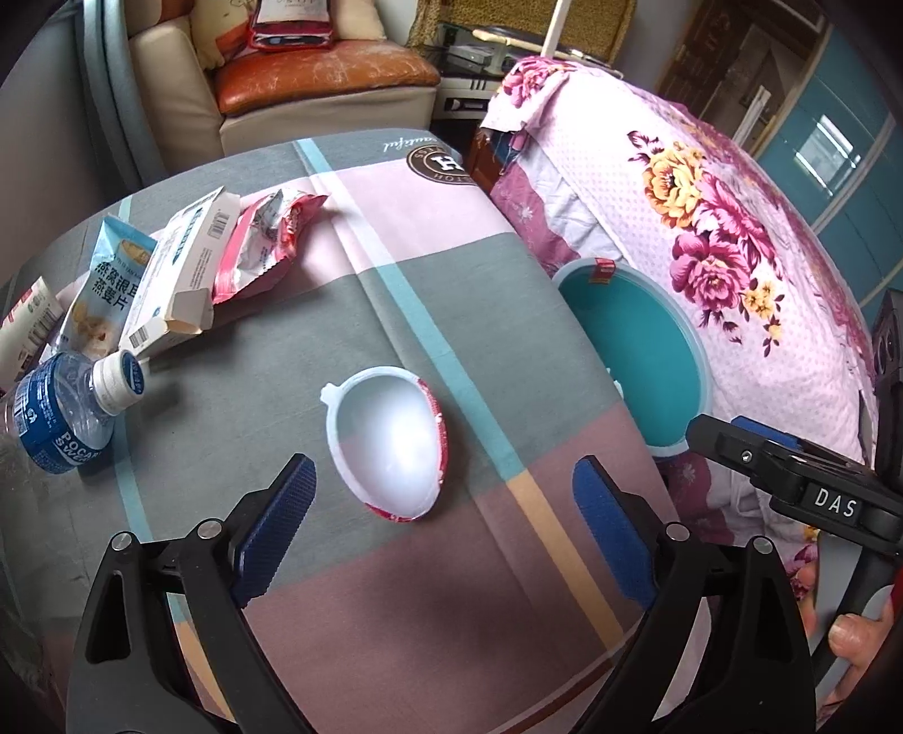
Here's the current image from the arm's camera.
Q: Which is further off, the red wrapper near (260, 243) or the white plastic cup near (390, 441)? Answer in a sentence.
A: Of the pair the red wrapper near (260, 243) and the white plastic cup near (390, 441), the one farther out is the red wrapper.
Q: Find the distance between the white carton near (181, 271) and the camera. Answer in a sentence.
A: Along the camera's viewing axis, the white carton near (181, 271) is 156 millimeters out.
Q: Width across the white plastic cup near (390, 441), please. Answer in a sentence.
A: The real width of the white plastic cup near (390, 441) is roughly 54 millimeters.
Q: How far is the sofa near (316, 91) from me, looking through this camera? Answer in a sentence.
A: Seen from the camera, the sofa near (316, 91) lies at a depth of 630 millimeters.
